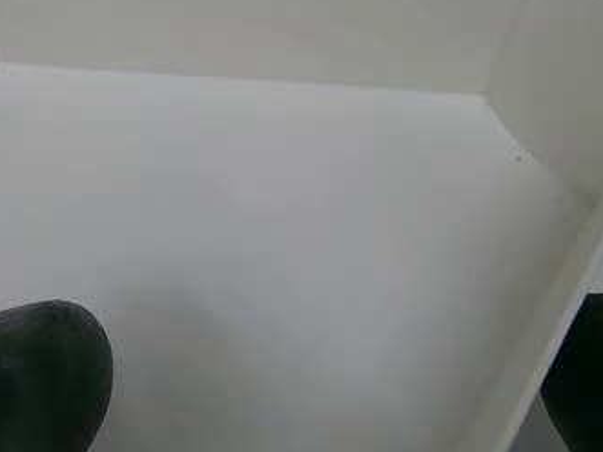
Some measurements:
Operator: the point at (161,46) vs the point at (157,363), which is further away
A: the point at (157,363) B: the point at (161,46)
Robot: B: the point at (161,46)
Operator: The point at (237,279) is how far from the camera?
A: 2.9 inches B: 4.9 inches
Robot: B: 4.9 inches
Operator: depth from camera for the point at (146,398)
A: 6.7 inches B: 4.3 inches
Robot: B: 4.3 inches
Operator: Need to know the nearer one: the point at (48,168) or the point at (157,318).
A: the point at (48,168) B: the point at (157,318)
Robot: B: the point at (157,318)
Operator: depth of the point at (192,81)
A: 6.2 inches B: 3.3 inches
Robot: A: 6.2 inches
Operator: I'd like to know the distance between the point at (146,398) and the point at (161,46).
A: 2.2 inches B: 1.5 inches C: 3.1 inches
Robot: C: 3.1 inches
